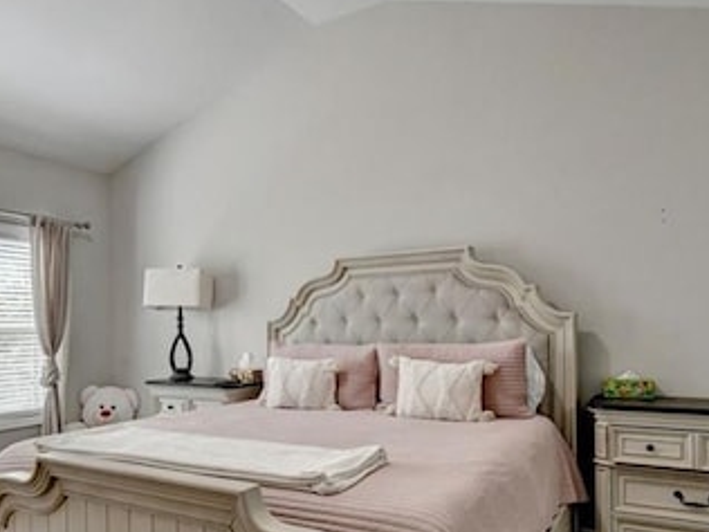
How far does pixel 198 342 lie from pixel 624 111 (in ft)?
9.73

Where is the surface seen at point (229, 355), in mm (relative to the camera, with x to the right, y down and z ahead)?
(-882, 635, 4264)

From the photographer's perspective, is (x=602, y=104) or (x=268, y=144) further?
(x=268, y=144)

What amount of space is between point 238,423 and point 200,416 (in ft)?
0.96

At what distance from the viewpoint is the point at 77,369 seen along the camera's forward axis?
4479mm

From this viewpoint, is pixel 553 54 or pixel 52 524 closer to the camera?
pixel 52 524

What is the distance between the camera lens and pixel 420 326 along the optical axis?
354 cm

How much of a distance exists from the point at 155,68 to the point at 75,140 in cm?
92

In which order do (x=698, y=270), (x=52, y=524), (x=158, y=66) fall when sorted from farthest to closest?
(x=158, y=66) → (x=698, y=270) → (x=52, y=524)

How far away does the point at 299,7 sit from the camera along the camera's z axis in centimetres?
388

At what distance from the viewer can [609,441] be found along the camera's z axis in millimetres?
2845

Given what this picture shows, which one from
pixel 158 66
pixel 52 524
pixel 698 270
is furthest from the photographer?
pixel 158 66

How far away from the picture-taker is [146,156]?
4760 millimetres

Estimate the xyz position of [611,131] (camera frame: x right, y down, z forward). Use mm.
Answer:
(1255, -650, 3380)

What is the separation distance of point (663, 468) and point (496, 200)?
1.56m

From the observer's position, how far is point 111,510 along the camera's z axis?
167 centimetres

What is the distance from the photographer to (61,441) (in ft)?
6.63

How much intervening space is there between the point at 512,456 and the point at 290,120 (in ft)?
9.07

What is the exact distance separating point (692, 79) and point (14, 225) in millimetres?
4072

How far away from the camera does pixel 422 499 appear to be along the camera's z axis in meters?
1.53

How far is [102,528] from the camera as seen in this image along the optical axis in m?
1.69

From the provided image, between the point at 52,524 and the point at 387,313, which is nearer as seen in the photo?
the point at 52,524

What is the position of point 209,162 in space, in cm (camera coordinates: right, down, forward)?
(-105, -72, 445)
